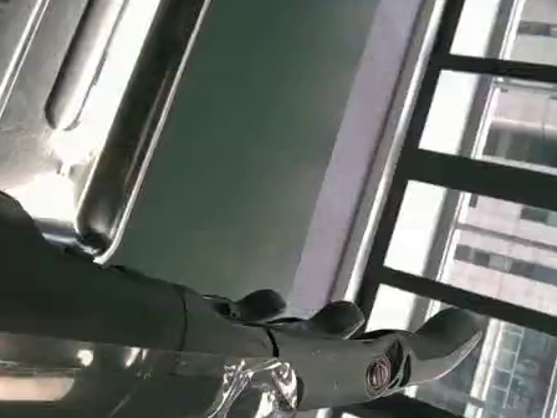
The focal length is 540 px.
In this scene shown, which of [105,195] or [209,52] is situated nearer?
[105,195]

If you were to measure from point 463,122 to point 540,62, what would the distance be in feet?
1.46

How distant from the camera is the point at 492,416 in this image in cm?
219.6

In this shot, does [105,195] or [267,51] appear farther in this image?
[267,51]

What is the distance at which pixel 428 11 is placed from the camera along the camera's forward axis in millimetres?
2458

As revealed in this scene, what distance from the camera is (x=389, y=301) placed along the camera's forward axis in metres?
2.46

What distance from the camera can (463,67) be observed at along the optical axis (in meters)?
2.50

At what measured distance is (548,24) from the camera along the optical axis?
2361 mm

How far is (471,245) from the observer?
2354 mm

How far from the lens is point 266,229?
0.63 metres

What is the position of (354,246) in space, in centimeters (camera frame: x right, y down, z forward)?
(33.2, 16.1, 228.8)

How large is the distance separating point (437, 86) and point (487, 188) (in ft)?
1.94

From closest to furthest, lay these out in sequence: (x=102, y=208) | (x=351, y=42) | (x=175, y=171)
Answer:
(x=102, y=208), (x=175, y=171), (x=351, y=42)

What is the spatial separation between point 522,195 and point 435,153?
0.44 meters

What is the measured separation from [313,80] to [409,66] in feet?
6.29

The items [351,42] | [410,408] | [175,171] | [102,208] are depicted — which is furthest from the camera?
[410,408]

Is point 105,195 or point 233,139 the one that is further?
point 233,139

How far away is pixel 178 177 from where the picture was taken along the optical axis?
19.42 inches

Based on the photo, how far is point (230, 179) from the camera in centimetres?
55.7

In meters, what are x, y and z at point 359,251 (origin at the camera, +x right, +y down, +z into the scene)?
(0.353, 0.182, 2.286)

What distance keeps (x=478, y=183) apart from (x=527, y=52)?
0.68 m

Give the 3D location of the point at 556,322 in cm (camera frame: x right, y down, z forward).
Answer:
(116.0, 47.7, 213.5)

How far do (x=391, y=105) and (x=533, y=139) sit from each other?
672 mm
